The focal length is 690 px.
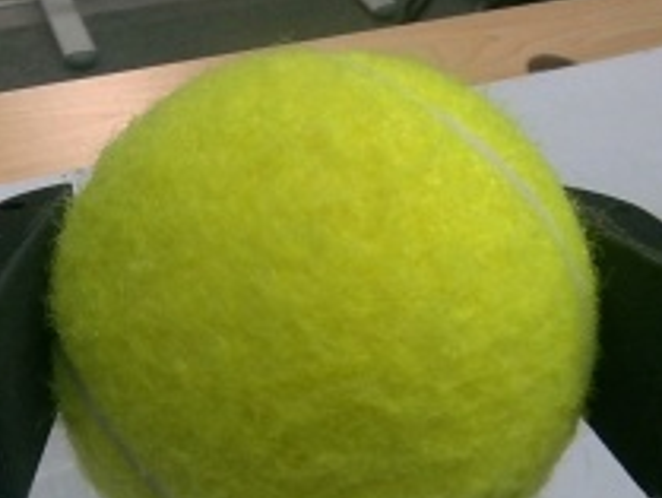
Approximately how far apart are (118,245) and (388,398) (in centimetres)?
3.6

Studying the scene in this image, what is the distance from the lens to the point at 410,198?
3.02 inches

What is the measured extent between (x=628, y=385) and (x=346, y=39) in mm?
440

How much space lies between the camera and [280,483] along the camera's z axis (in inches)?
2.93

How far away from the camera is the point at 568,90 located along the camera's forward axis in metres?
0.461

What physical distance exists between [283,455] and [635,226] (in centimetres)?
5.9

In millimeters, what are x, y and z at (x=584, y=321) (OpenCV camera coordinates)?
(31, 9, 89)

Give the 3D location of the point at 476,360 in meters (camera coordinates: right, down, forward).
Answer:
(0.016, 0.012, 0.076)

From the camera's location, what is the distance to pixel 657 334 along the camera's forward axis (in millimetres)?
89

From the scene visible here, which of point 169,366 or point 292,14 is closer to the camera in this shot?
point 169,366

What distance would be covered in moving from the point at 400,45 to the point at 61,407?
0.460 metres

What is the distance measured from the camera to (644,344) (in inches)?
3.58

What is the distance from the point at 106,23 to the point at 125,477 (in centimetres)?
173.1

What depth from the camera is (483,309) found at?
77 millimetres

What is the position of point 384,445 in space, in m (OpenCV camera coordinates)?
(0.006, 0.021, 0.074)

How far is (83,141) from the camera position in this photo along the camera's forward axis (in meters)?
0.381

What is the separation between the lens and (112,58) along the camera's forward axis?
1549 millimetres

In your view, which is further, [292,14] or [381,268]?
[292,14]

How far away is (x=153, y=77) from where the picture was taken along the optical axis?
43.3 centimetres

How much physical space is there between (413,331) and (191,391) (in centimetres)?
2.5
